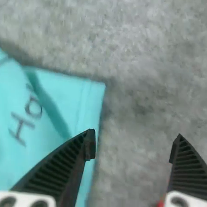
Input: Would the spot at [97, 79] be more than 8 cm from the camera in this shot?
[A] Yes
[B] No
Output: [A]
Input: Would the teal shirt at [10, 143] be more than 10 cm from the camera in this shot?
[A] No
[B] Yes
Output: [B]
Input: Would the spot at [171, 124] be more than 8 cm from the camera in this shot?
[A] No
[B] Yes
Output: [B]
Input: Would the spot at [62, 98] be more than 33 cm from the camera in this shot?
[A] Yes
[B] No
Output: [B]
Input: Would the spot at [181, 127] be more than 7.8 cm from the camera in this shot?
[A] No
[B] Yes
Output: [B]
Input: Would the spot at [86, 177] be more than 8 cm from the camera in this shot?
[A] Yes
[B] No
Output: [A]
